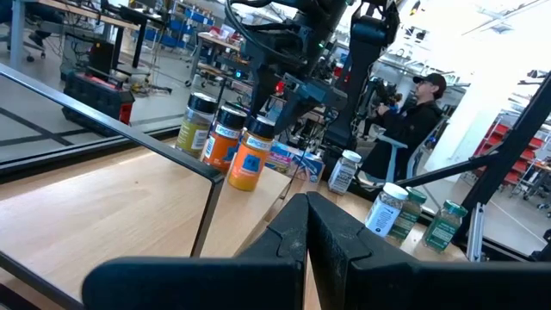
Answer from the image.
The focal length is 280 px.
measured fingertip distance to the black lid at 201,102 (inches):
14.2
